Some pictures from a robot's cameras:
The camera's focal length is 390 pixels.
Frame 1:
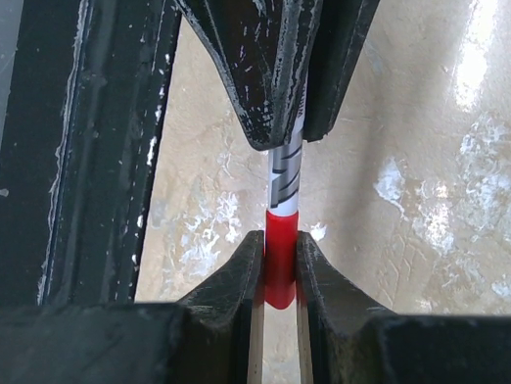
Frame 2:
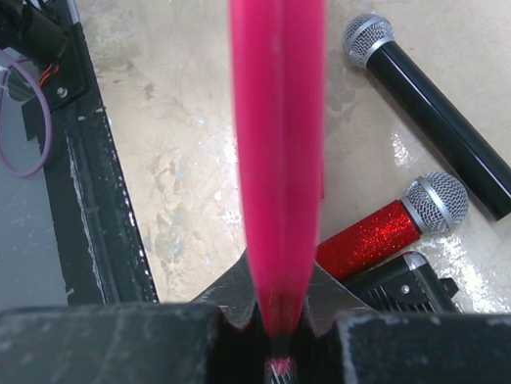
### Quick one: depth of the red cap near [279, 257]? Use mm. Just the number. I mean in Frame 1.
131

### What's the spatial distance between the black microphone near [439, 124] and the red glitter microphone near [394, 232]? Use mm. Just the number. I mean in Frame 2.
102

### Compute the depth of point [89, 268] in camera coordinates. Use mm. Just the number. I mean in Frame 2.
464

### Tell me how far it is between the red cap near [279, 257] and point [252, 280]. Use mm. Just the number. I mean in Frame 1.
36

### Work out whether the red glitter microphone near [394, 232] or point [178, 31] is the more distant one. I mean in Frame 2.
point [178, 31]

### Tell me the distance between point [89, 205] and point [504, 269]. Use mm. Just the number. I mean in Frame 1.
245

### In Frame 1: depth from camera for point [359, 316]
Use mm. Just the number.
71

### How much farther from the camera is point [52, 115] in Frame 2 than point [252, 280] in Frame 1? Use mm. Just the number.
459

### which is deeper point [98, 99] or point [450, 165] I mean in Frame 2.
point [98, 99]

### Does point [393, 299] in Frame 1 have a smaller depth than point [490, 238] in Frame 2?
Yes

